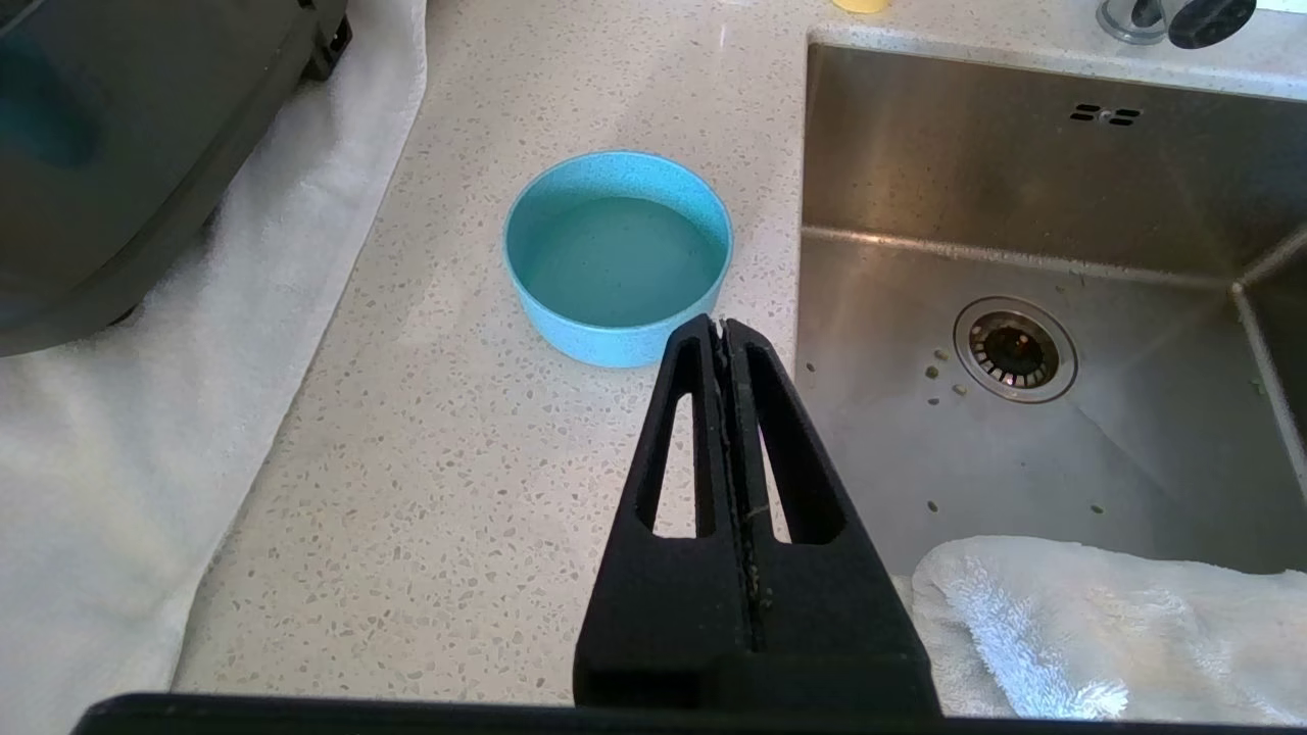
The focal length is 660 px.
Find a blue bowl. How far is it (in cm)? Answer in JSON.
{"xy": [619, 223], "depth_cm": 37.5}
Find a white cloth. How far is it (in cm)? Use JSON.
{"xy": [143, 409], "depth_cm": 32.3}
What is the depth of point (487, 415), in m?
0.33
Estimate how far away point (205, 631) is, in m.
0.28
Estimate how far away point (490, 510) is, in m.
0.31
